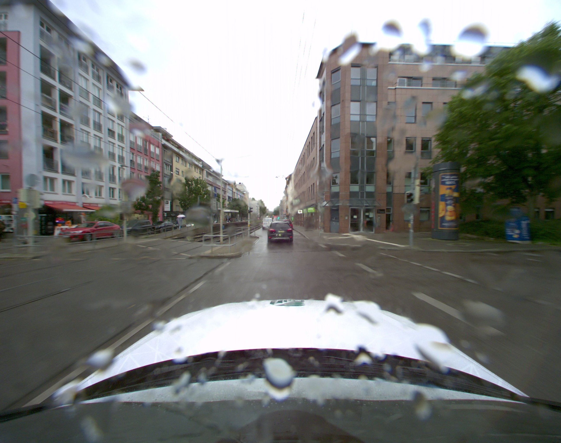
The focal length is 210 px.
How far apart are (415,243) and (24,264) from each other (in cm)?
1659

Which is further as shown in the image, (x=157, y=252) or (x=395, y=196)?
(x=395, y=196)

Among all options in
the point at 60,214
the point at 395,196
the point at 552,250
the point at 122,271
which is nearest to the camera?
the point at 122,271

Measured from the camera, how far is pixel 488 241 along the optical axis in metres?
11.4

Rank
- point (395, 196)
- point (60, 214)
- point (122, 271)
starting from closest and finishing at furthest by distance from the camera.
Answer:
point (122, 271) → point (395, 196) → point (60, 214)

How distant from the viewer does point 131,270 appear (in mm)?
6685

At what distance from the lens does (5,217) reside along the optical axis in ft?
62.9

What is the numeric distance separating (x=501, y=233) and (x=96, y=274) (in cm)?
1917

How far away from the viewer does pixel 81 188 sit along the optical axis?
23100 mm

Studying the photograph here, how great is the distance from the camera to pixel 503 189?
13.0m

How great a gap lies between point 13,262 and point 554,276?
17.3 metres

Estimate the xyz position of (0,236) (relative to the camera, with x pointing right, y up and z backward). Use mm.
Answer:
(-21753, -1246, -16054)

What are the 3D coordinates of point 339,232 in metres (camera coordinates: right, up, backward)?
(5.30, -1.14, -20.24)

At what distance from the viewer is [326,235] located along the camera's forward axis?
1856 cm

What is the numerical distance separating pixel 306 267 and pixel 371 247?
18.3 feet

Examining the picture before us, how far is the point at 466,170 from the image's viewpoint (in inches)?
537

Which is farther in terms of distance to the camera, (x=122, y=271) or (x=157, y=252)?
(x=157, y=252)

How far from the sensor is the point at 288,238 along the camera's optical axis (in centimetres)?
1388

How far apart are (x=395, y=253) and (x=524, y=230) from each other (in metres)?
7.63

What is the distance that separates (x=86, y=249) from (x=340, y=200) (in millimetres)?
18753

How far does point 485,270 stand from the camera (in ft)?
18.7

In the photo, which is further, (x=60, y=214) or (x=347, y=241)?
(x=60, y=214)

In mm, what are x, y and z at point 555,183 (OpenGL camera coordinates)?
(15401, 2041, -11909)
